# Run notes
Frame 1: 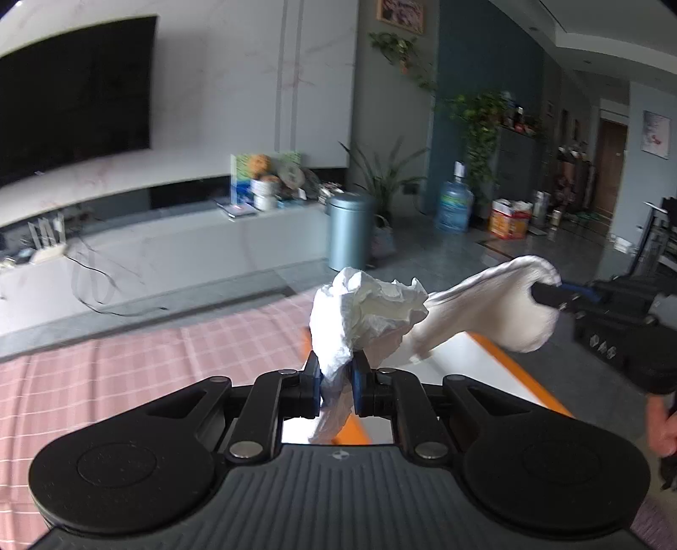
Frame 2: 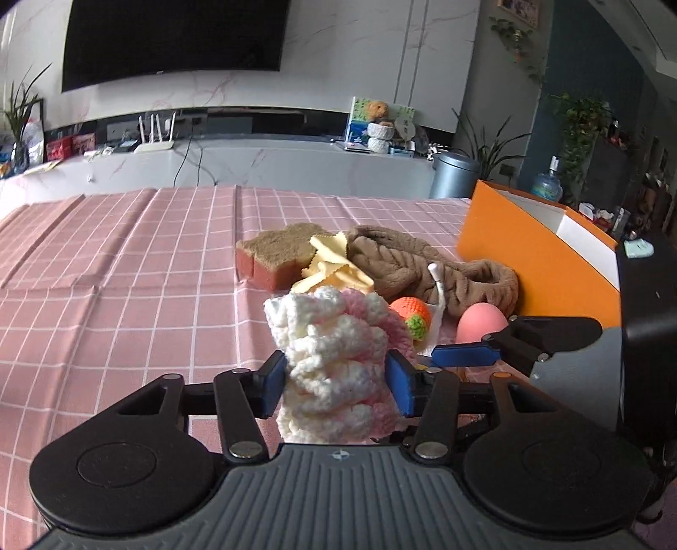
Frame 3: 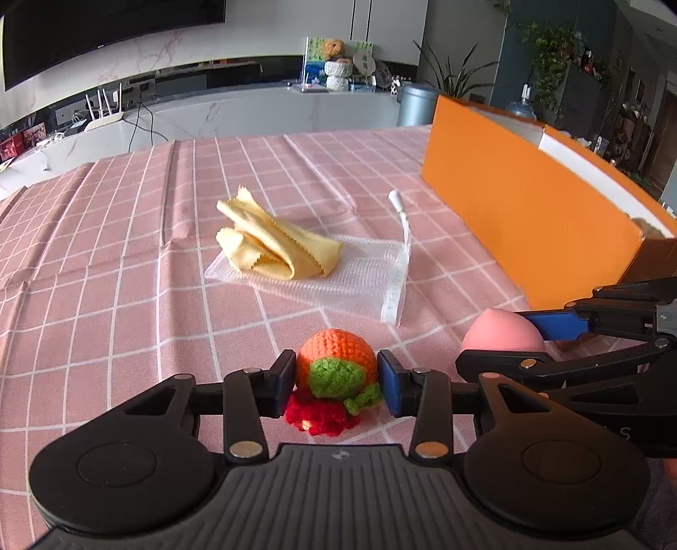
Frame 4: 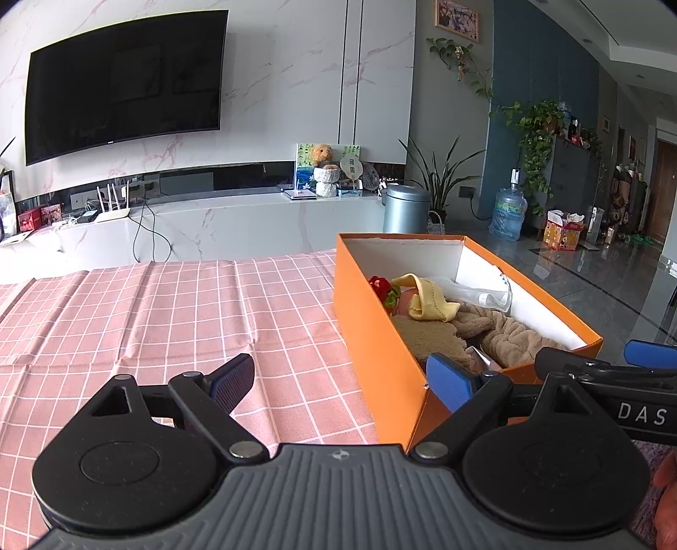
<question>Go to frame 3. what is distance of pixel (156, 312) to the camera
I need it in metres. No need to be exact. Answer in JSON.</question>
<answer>{"estimate_m": 0.2}</answer>
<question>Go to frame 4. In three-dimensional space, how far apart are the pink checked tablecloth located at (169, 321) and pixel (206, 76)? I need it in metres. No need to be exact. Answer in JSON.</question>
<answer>{"estimate_m": 1.3}</answer>
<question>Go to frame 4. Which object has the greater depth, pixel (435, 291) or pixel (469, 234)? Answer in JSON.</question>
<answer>{"estimate": "pixel (469, 234)"}</answer>
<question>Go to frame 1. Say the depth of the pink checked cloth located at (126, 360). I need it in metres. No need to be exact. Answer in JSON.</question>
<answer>{"estimate_m": 0.4}</answer>
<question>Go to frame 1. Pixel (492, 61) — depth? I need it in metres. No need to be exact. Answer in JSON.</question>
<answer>{"estimate_m": 2.2}</answer>
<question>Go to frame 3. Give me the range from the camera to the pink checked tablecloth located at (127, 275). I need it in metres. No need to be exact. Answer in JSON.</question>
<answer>{"estimate_m": 0.2}</answer>
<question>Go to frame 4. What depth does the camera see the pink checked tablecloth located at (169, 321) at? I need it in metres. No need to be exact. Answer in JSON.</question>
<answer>{"estimate_m": 0.4}</answer>
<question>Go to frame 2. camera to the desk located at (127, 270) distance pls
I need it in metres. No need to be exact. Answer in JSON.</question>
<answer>{"estimate_m": 0.3}</answer>
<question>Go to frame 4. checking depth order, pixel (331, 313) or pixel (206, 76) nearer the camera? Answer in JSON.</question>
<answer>{"estimate": "pixel (331, 313)"}</answer>
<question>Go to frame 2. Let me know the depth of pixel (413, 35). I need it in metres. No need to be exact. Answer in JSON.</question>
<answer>{"estimate_m": 1.4}</answer>
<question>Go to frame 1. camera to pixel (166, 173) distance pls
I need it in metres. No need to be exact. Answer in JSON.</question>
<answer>{"estimate_m": 1.3}</answer>
